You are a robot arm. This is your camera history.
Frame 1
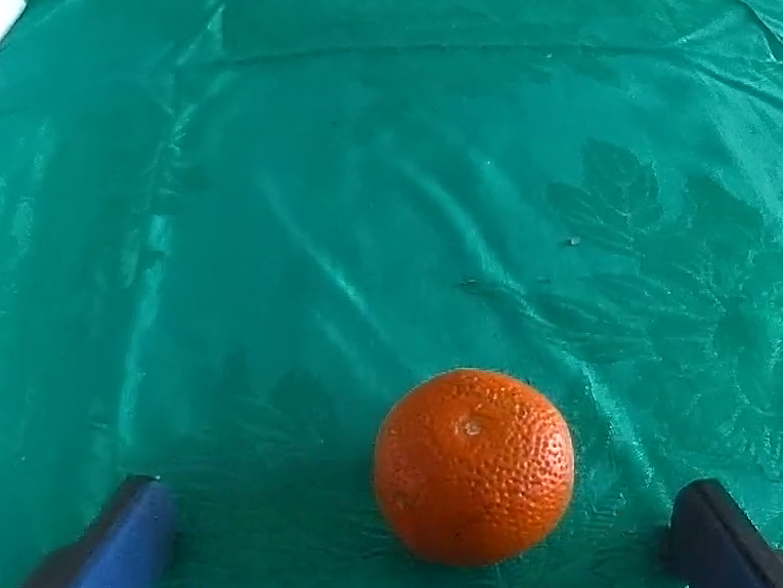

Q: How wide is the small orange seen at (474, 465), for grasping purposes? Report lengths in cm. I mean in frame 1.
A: 3.3 centimeters
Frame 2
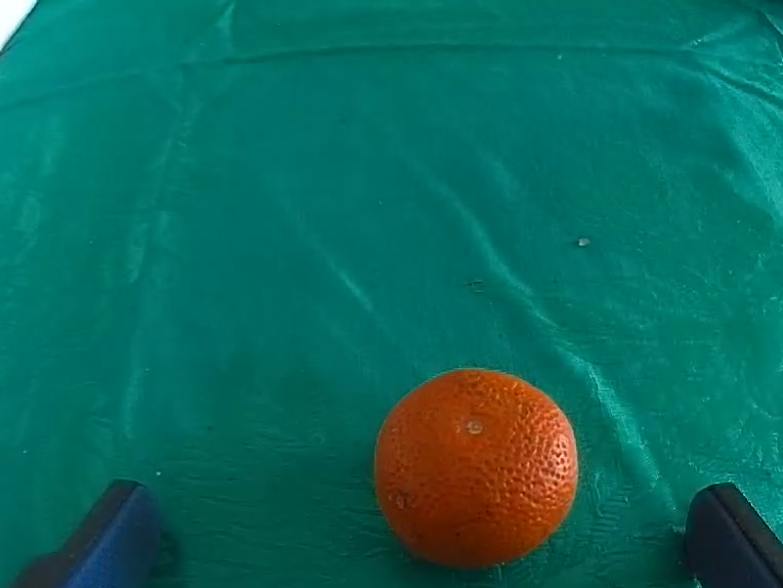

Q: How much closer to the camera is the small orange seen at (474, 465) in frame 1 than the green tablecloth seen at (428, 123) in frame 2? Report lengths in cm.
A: 8.6 centimeters
